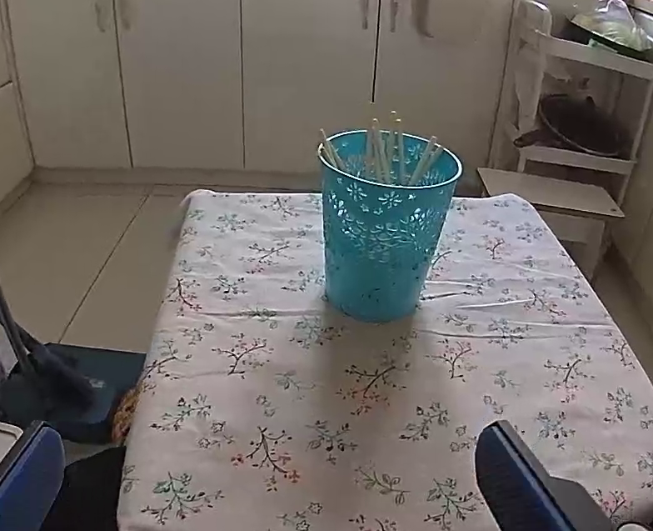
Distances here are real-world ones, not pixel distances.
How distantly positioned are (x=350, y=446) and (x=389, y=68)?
3.888ft

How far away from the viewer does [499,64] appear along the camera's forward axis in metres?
1.309

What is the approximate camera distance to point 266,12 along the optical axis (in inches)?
49.50

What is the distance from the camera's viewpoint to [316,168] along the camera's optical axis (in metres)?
1.543

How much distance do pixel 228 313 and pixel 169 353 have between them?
3.10 inches

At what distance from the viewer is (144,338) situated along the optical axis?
1.060 m

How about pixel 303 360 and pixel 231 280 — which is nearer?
pixel 303 360

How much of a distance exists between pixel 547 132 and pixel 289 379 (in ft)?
3.602

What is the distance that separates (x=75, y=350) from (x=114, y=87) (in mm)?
831

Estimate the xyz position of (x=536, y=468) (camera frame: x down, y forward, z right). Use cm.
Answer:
(4.0, 9.2, 4.4)

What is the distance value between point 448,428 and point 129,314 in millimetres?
896

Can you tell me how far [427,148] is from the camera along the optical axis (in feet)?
1.624

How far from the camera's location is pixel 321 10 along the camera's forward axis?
1.252 meters

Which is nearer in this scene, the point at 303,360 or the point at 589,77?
the point at 303,360

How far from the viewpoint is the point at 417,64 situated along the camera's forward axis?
1330 mm

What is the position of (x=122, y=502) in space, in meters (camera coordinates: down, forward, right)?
(0.171, 0.321, -0.144)

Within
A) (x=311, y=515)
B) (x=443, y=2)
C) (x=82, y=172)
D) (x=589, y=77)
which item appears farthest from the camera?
(x=82, y=172)

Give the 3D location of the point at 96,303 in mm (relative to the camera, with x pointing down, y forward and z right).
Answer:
(88, 1138, -548)

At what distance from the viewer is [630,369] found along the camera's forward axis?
467mm

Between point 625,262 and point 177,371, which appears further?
point 625,262

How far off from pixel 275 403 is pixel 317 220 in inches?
11.85

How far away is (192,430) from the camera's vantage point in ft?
1.257

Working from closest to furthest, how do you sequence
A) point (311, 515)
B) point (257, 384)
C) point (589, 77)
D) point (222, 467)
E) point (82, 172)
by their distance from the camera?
point (311, 515) < point (222, 467) < point (257, 384) < point (589, 77) < point (82, 172)
